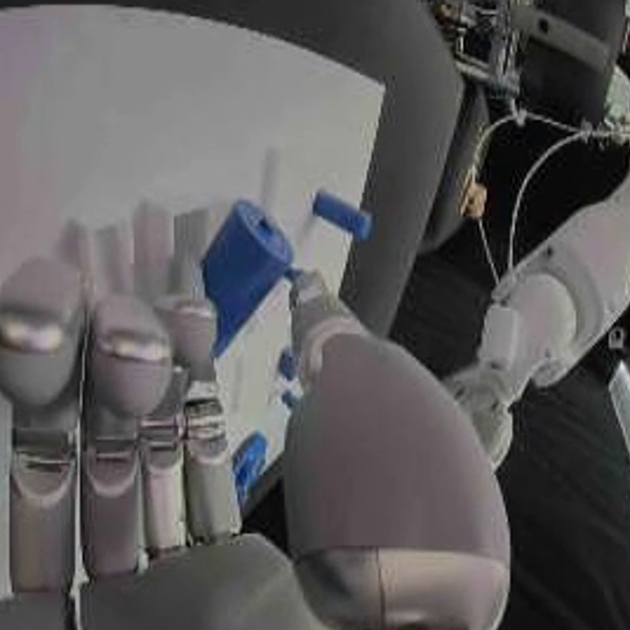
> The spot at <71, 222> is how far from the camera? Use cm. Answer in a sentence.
Seen from the camera, the spot at <71, 222> lies at a depth of 9.7 cm.
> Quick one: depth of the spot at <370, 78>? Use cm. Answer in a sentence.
The depth of the spot at <370, 78> is 26.0 cm.
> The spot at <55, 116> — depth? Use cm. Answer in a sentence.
From the look of it, the spot at <55, 116> is 7.8 cm from the camera.
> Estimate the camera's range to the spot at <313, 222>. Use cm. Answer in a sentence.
The z-distance from the camera to the spot at <313, 222> is 25.7 cm.
